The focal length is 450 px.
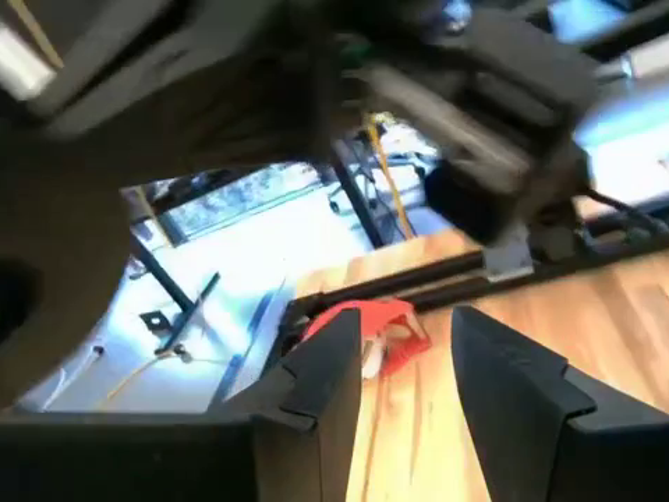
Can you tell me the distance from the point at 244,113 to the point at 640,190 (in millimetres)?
570

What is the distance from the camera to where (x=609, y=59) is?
0.70 meters

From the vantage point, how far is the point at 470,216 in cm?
13.3

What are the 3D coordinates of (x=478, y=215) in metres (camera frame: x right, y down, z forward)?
(0.043, -0.011, 0.132)

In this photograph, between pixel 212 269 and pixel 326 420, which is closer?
pixel 326 420

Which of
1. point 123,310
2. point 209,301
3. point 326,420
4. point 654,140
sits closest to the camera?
point 326,420

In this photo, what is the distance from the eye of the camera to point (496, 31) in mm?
95

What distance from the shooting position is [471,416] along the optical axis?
0.09 m

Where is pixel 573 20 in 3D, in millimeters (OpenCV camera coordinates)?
(450, -434, 822)

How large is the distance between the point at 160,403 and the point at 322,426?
241.2 cm

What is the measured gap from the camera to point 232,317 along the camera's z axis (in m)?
2.62

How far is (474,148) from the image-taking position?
0.12 meters

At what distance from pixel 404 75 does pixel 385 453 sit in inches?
14.69

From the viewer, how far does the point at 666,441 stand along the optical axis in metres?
0.04

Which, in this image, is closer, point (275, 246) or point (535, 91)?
point (535, 91)

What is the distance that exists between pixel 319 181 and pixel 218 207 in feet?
2.75

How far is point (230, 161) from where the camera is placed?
0.13 m

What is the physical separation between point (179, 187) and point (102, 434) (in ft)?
6.96

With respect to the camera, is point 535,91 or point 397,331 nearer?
point 535,91

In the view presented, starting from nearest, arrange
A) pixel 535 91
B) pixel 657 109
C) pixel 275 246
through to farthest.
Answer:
1. pixel 535 91
2. pixel 657 109
3. pixel 275 246

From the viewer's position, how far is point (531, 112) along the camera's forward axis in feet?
0.34

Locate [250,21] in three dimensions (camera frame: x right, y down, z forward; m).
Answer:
(-0.021, -0.056, 0.111)

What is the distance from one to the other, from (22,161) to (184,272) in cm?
351.0
